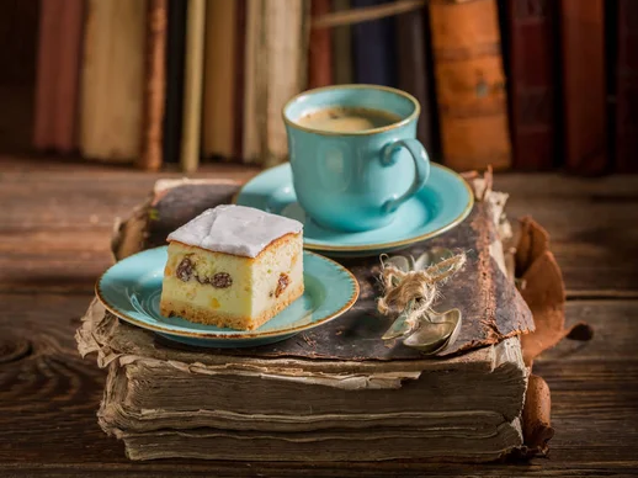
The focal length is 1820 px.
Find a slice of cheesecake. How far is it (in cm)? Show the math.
Location: (233, 267)
Endpoints: (163, 288), (302, 247)
Apparent span = √((302 − 163)² + (288 − 247)²) = 145 px
Actual span ≈ 8.3 cm
Distance from the camera = focal length × actual span / apparent span = 1820 × 8.3 / 145 = 104.2 cm
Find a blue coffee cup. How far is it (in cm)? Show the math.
Location: (355, 157)
Endpoints: (346, 85), (363, 230)
Apparent span = √((363 − 346)² + (230 − 85)²) = 146 px
Actual span ≈ 9.3 cm
Distance from the camera = focal length × actual span / apparent span = 1820 × 9.3 / 146 = 115.9 cm
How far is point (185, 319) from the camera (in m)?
1.045
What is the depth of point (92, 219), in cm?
145.8
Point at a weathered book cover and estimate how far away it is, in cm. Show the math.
Location: (335, 370)
Endpoints: (80, 351), (564, 333)
Apparent span = √((564 − 80)² + (351 − 333)²) = 484 px
Actual span ≈ 27.7 cm
Distance from the camera = focal length × actual span / apparent span = 1820 × 27.7 / 484 = 104.2 cm
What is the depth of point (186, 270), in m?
1.040
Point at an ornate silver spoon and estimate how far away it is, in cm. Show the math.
Location: (435, 332)
Endpoints: (408, 346), (461, 315)
Apparent span = √((461 − 408)² + (346 − 315)²) = 61 px
Actual span ≈ 3.4 cm
Distance from the camera = focal length × actual span / apparent span = 1820 × 3.4 / 61 = 101.4 cm
